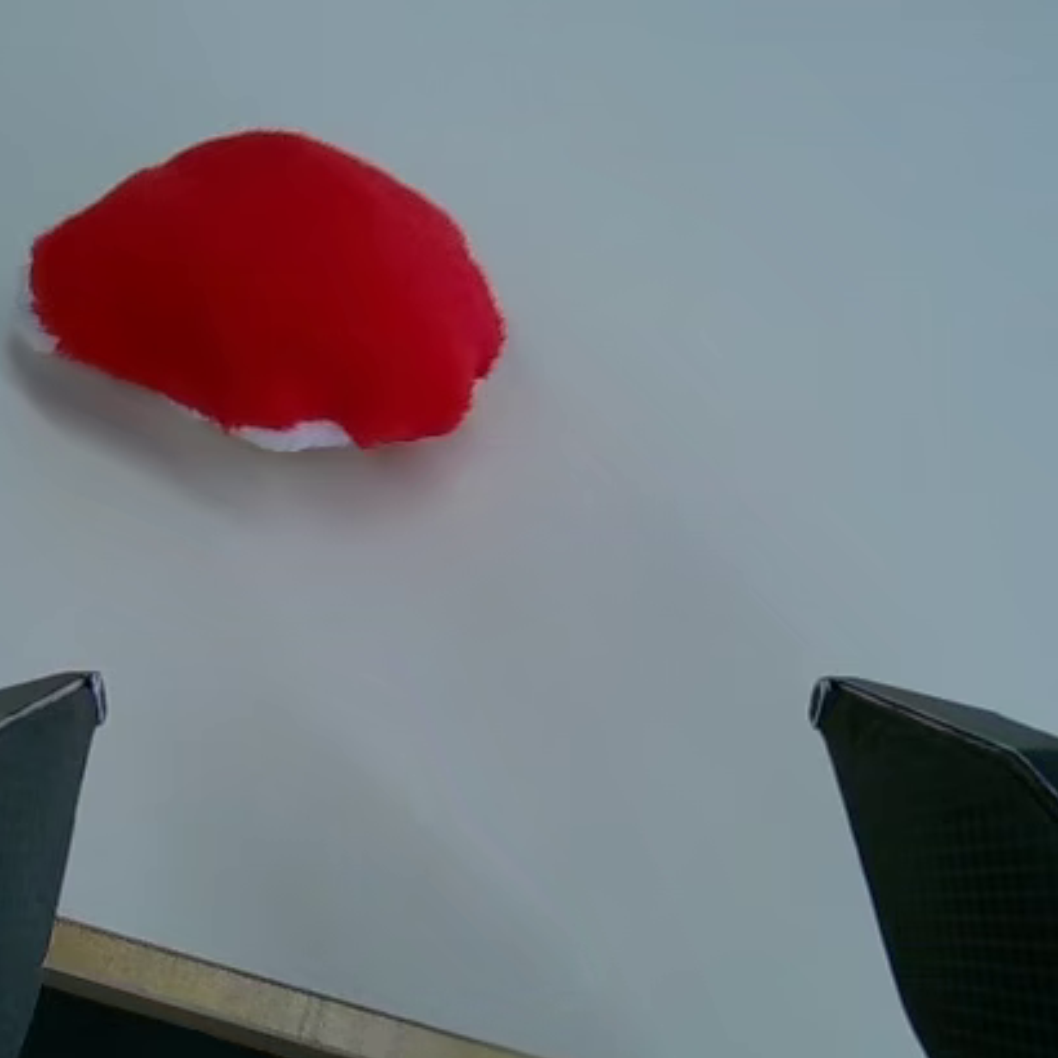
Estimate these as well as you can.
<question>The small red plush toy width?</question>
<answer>Something like 0.058 meters.</answer>
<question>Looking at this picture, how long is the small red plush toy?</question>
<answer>My estimate is 0.081 meters.</answer>
